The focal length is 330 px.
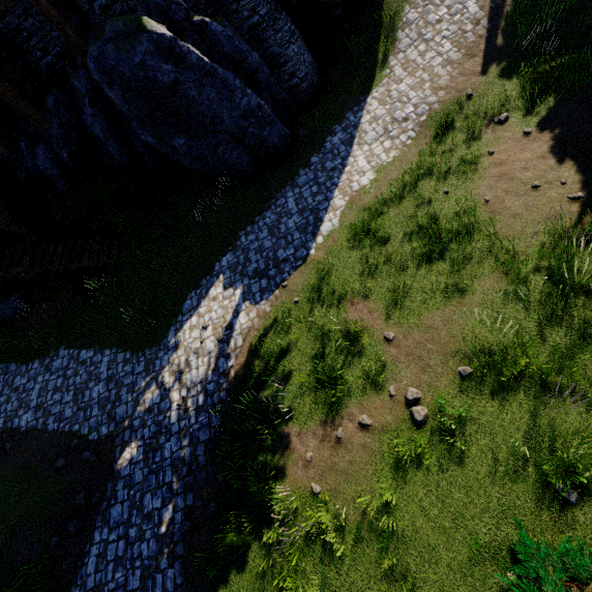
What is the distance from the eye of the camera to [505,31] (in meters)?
10.5

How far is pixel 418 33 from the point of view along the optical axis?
1183 cm

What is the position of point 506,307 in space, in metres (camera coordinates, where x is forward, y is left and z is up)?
(7.23, -4.50, -0.25)

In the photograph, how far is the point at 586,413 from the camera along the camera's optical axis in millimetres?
5921

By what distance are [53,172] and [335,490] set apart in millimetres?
16330

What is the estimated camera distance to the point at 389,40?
1249cm

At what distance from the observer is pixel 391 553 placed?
615 cm

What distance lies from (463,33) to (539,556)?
14.0 meters

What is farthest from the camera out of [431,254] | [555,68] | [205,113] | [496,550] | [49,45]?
[49,45]

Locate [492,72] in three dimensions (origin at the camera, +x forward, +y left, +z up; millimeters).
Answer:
(10258, -6079, 6935)

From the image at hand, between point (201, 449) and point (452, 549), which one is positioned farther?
point (201, 449)

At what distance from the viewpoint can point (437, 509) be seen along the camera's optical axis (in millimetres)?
6163

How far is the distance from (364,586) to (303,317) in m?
5.61

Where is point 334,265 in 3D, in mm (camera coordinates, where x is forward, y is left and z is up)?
(9699, -1122, 900)

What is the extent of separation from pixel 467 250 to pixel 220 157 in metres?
9.55

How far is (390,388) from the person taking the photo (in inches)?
292

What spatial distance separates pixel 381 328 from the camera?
26.9 ft

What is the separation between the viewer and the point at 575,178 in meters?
7.86

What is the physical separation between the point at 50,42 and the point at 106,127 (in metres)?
3.25

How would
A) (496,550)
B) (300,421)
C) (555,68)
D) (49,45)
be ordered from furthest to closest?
(49,45) → (555,68) → (300,421) → (496,550)

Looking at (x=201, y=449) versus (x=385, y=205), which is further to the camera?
(x=385, y=205)

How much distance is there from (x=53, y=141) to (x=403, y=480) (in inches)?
669
